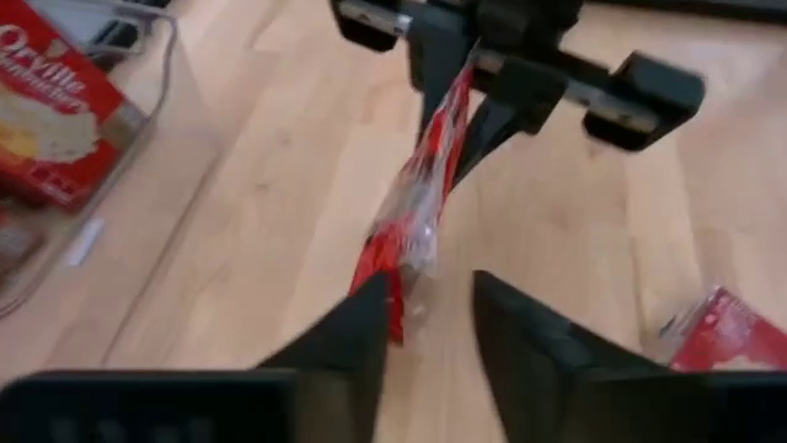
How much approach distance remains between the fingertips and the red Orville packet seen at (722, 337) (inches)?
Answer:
4.3 inches
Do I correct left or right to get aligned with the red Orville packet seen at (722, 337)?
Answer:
right
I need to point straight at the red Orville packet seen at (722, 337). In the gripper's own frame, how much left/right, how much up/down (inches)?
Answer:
right by 7.5 inches, then down by 3.7 inches
